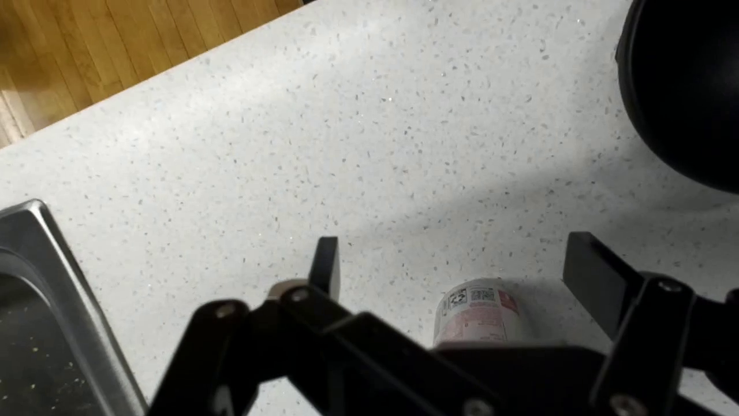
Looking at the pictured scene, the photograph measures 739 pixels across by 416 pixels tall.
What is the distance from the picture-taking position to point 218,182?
0.279 meters

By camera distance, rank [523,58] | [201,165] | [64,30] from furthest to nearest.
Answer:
[64,30], [201,165], [523,58]

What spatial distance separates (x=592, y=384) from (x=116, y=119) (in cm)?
30.9

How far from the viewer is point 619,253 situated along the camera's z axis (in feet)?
0.796

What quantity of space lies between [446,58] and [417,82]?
21 millimetres

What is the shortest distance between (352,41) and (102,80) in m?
1.319

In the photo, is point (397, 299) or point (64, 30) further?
point (64, 30)

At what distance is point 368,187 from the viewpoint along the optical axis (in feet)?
0.860

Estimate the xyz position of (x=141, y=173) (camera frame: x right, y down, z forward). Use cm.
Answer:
(-15.8, -2.4, 28.8)

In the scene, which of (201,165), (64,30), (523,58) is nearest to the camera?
(523,58)

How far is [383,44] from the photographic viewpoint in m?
0.247

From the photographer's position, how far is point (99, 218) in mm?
301

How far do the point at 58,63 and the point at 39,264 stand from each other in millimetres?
1281

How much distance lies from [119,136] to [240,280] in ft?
0.417

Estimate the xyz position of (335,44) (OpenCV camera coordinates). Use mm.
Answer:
(-23, -97, 251)

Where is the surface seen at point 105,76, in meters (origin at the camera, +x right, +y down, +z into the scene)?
(-0.795, -0.393, 1.258)

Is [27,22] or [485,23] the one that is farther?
[27,22]

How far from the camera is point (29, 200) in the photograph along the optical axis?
12.12 inches

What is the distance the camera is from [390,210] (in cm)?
26.1

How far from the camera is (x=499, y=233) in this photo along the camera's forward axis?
252 mm

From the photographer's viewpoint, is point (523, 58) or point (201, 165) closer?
point (523, 58)

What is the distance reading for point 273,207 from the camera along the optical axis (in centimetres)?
27.5

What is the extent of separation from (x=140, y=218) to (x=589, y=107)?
29.4 cm
